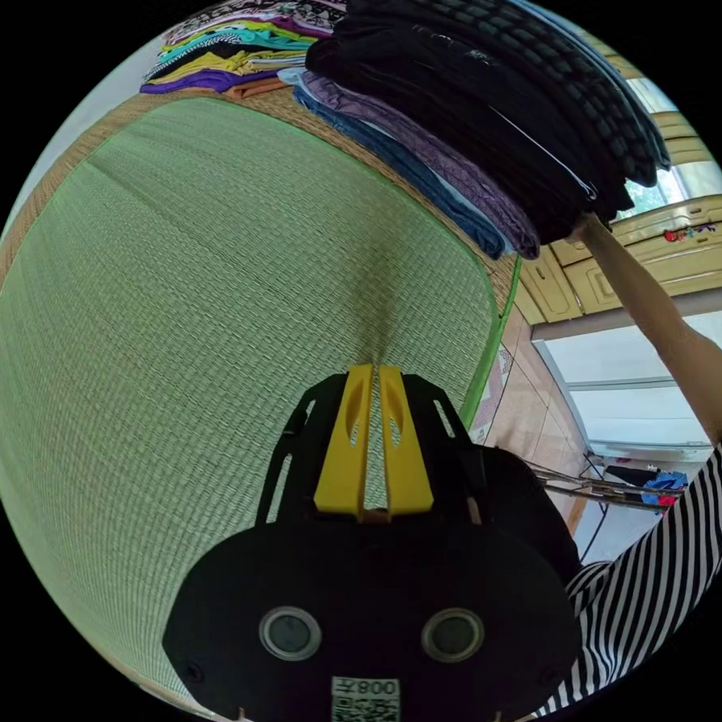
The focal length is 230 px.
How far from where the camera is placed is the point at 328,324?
0.27 meters

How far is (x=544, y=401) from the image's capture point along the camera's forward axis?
5.902 feet

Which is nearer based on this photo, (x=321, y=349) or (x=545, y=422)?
(x=321, y=349)

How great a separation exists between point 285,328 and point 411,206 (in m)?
0.30

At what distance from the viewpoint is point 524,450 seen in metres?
1.64

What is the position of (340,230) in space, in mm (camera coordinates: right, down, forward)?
(-30, -183, 289)

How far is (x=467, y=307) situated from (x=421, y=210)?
0.19m

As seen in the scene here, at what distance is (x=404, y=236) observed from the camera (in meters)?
0.33

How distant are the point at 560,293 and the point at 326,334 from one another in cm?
184.8

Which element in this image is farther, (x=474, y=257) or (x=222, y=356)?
(x=474, y=257)

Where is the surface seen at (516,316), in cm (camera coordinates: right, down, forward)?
(130.9, -39.6, 163.7)

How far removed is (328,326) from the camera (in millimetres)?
267

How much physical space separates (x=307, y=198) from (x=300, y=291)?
0.497 ft

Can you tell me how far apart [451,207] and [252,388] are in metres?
0.44

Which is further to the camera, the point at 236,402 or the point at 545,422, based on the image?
the point at 545,422

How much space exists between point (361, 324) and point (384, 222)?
17.5cm

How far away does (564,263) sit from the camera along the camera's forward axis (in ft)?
3.41

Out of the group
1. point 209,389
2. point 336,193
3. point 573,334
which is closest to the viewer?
point 209,389

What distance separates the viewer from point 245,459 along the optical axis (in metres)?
0.22

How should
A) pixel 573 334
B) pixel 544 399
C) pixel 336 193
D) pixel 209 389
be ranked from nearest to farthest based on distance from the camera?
pixel 209 389 < pixel 336 193 < pixel 573 334 < pixel 544 399

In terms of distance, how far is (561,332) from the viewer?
1397 mm

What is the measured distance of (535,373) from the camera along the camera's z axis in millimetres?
1738

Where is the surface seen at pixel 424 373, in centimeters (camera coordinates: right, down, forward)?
(8.7, 1.6, 30.4)
